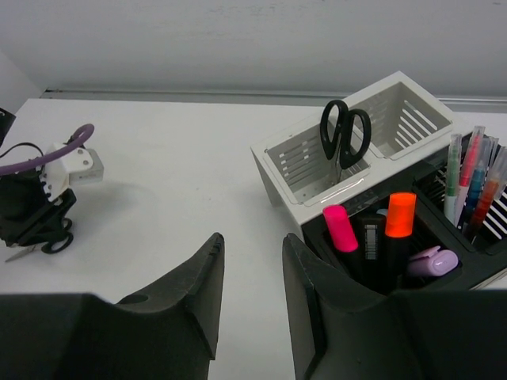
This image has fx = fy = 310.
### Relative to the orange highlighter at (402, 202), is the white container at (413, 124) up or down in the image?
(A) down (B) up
(B) up

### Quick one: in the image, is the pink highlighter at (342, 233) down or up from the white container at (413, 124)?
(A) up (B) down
(B) down

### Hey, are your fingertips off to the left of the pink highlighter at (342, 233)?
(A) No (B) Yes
(B) Yes

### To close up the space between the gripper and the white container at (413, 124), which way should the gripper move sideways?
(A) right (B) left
(A) right

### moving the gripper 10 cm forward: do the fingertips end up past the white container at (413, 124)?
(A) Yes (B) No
(B) No

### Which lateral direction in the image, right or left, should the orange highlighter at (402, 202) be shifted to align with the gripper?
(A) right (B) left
(B) left

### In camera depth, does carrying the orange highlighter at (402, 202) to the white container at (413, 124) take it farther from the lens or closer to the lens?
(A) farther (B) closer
(A) farther

